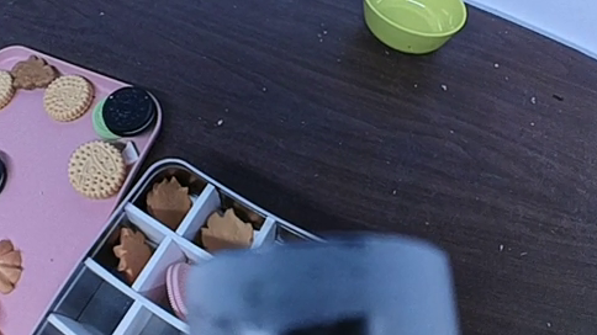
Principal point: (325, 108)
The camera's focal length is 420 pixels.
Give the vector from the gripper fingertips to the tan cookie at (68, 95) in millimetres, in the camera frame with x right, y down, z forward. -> (-232, -65, 234)
